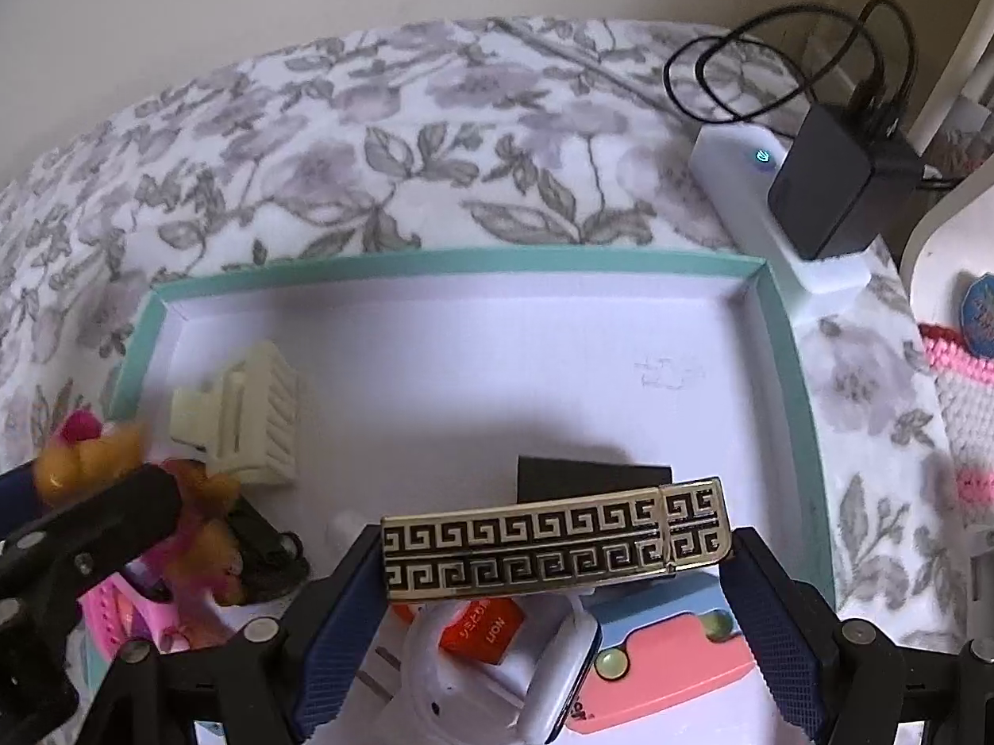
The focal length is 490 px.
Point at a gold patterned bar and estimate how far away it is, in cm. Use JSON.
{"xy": [653, 531], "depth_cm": 10.3}
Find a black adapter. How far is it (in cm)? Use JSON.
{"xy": [838, 188], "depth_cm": 15.3}
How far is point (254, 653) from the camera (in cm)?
6.0
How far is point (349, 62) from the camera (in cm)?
29.5
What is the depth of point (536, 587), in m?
0.097
